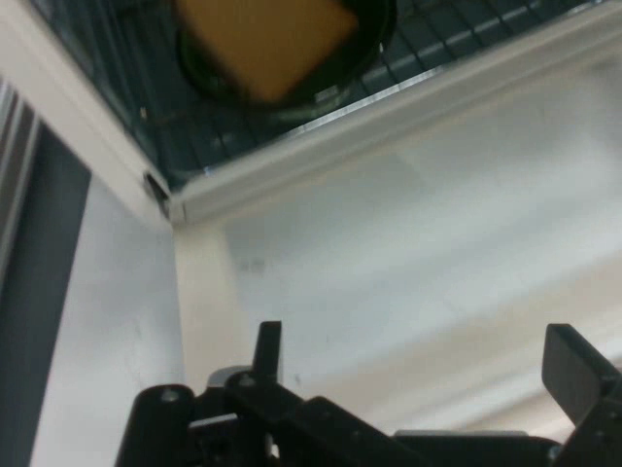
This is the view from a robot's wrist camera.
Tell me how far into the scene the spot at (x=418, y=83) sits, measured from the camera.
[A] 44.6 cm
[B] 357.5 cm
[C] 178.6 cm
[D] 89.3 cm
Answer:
A
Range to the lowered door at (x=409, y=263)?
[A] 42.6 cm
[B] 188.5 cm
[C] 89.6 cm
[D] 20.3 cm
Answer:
A
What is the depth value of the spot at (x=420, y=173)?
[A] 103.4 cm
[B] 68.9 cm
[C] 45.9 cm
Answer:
C
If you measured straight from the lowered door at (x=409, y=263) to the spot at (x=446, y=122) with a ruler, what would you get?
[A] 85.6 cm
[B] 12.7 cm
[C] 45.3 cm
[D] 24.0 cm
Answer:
B
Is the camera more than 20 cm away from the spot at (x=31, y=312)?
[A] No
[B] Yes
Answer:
B
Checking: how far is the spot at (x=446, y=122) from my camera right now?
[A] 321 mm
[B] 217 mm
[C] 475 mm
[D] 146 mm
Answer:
C
